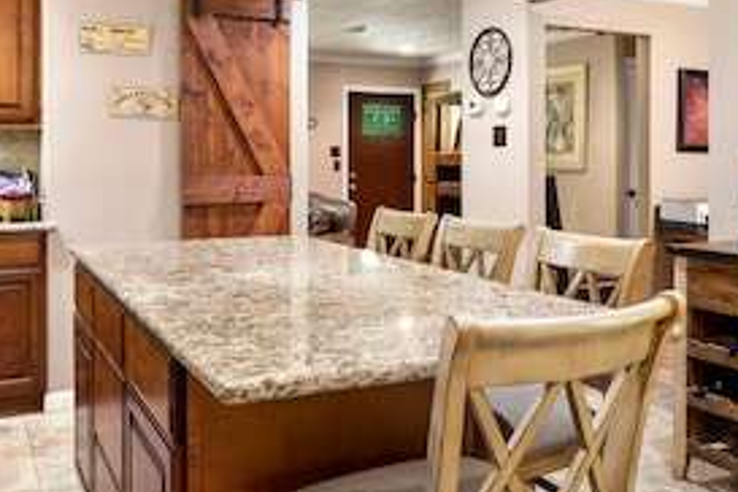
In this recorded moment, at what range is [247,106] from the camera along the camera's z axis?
4142mm

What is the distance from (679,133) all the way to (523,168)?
203cm

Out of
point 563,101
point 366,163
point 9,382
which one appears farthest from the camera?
point 366,163

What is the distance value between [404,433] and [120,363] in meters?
0.74

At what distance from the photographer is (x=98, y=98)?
12.8 ft

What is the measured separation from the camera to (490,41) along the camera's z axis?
4657mm

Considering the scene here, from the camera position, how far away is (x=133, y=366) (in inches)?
69.7

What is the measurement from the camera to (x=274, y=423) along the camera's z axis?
1506 millimetres

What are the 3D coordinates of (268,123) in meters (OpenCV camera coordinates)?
(-0.55, -0.68, 4.22)

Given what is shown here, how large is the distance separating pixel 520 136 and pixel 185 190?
190cm

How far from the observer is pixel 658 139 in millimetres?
5845

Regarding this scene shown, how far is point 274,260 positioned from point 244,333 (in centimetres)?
100

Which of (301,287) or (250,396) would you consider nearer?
(250,396)

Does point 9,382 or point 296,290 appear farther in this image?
point 9,382

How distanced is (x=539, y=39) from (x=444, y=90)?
17.0 ft

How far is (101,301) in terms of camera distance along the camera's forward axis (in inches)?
88.2

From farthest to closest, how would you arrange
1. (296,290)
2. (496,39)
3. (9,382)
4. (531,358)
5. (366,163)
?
(366,163) > (496,39) > (9,382) > (296,290) > (531,358)

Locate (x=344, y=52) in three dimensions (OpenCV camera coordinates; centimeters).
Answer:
(-29, -227, 896)

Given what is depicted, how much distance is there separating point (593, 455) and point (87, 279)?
5.89ft

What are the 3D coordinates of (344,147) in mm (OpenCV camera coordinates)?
(-307, -1238, 9557)

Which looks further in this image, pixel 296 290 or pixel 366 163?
pixel 366 163

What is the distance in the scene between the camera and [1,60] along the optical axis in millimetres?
3841

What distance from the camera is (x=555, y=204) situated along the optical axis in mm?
7074
